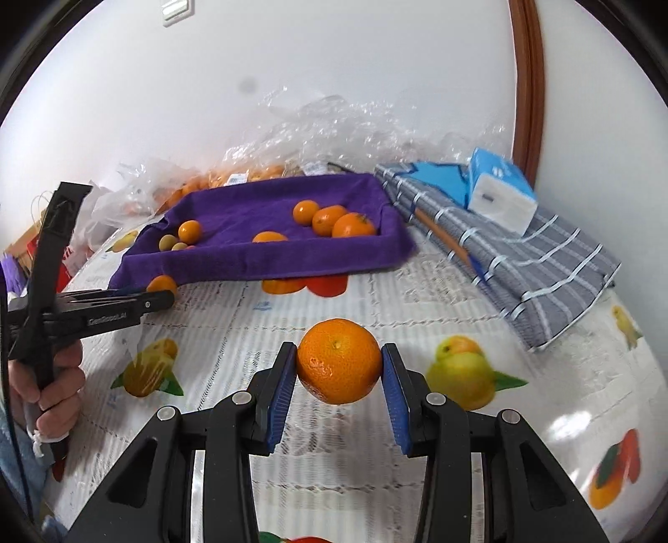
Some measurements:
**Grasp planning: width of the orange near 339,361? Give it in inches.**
~1.4 inches

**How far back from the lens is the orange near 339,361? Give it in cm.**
~9.7 centimeters

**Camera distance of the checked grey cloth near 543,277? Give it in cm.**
~18.9 centimeters

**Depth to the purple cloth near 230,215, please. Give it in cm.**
~36.0 centimeters

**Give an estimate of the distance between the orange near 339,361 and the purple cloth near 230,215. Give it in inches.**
~13.4 inches

